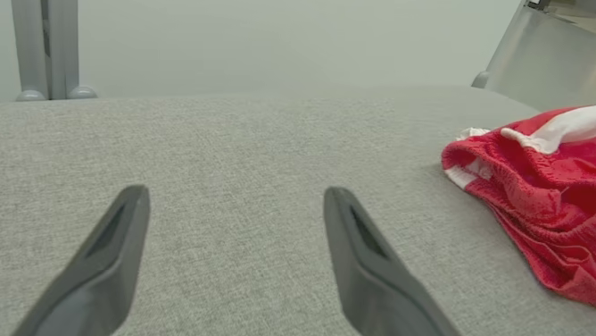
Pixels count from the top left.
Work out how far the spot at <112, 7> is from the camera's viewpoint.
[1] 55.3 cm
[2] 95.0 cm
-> 1
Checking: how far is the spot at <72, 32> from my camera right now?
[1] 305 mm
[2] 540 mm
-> 2
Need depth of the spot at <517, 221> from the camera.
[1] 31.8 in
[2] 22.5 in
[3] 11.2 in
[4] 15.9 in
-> 3
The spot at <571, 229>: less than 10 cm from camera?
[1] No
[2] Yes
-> 1
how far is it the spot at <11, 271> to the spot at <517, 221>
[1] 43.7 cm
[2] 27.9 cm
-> 2
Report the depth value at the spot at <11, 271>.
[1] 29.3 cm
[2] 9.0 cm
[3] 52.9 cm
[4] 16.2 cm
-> 4
